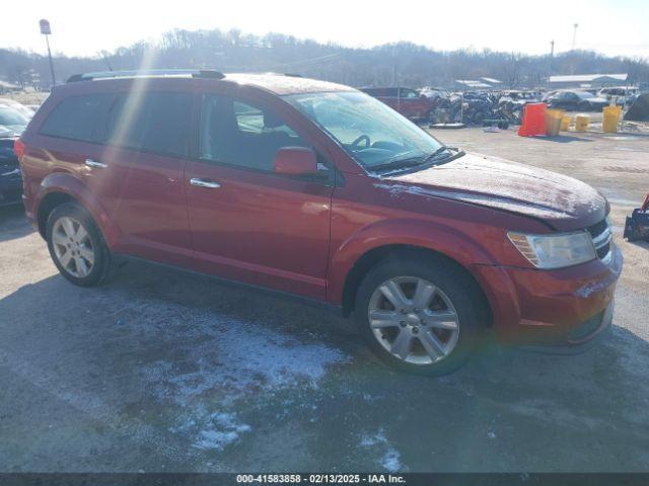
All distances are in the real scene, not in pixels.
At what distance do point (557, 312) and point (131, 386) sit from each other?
2533 mm

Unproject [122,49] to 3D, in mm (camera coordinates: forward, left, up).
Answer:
(60031, 23310, 22375)

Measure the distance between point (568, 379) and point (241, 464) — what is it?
2.08m

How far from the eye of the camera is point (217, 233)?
149 inches

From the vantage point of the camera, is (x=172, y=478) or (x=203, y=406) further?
(x=203, y=406)

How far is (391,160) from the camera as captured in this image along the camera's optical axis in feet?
11.7

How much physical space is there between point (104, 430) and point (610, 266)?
3.04 meters

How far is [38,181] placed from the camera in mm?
4738

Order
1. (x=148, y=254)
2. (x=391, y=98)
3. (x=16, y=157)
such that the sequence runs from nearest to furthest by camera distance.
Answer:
(x=148, y=254) → (x=16, y=157) → (x=391, y=98)

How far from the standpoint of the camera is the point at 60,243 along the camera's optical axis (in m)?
4.76

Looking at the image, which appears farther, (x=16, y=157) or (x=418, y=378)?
(x=16, y=157)

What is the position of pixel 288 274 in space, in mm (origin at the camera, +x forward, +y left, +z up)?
(3564, 246, -219)

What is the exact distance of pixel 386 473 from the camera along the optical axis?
250 centimetres

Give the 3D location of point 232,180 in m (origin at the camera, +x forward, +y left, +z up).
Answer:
(3.61, 0.64, 0.43)

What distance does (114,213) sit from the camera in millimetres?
4297

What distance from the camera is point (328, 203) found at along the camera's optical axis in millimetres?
3264

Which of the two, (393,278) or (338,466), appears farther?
(393,278)

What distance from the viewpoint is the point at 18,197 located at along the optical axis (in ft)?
23.7

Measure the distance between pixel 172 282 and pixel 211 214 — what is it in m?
1.43

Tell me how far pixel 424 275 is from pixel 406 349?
0.52 m

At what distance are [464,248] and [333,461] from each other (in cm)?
132

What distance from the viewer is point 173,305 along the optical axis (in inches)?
174

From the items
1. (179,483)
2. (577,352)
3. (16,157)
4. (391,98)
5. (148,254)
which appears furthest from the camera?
(391,98)
